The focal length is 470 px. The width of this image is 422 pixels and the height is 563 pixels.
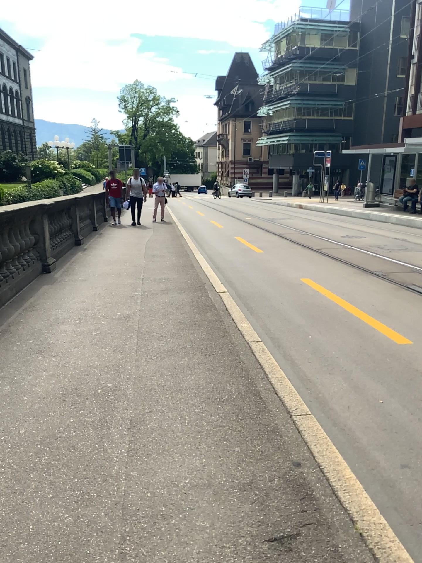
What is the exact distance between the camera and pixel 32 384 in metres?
3.32

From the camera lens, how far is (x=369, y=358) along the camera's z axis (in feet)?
13.9

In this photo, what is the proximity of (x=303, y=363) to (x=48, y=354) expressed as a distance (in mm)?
2195

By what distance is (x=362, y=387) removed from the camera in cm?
360

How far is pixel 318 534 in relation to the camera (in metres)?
1.94

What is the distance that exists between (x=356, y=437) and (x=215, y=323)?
222 cm

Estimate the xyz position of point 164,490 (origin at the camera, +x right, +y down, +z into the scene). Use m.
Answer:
(-0.21, 1.02, 2.21)

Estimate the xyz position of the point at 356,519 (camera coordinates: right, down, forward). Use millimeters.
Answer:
(639, 1067, 2041)

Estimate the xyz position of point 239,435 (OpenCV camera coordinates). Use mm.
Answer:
(171, 927, 2699)

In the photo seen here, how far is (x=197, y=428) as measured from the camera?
9.08 feet

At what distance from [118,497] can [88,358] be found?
71.7 inches

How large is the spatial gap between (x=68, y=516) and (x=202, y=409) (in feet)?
3.80

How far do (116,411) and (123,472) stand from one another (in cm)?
65

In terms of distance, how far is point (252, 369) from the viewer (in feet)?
12.1

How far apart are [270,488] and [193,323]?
8.84 ft

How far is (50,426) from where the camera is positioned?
276 centimetres

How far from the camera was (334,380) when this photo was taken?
372 centimetres

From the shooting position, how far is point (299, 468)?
7.86 ft
